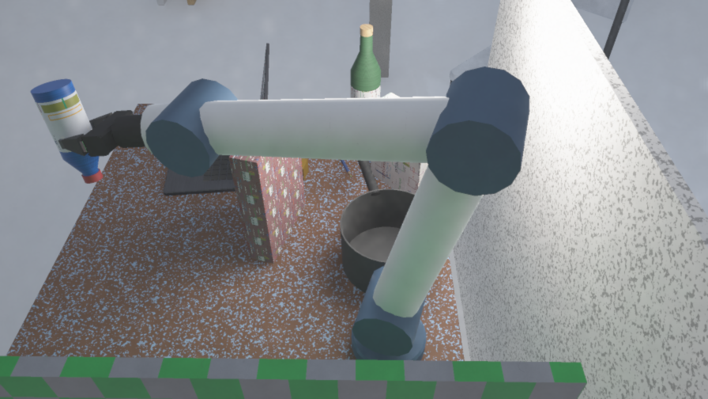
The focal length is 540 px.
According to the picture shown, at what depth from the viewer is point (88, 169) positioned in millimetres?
889

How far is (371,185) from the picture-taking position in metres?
1.139

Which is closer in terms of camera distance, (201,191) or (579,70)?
(579,70)

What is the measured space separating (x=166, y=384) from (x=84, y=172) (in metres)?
0.533

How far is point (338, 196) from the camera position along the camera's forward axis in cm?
128.3

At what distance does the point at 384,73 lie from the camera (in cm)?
281.3

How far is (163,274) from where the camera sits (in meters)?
1.117

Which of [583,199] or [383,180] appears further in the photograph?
[383,180]

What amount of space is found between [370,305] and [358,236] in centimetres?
31.7

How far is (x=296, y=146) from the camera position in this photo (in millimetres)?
707

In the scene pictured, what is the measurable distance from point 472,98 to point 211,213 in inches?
31.97

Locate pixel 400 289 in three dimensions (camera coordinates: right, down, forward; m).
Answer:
(0.070, 0.135, 0.815)

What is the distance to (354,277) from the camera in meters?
1.076

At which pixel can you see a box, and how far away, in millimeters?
[267,201], 1029 millimeters

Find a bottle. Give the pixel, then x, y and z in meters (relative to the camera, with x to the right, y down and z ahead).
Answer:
(66, 123), at (-0.443, -0.118, 0.834)

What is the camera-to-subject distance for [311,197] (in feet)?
4.203

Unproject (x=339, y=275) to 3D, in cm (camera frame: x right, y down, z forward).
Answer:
(-3.0, 15.7, 111.4)

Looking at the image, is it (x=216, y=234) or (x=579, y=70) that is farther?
(x=216, y=234)

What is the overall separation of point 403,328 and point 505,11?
2.768 feet
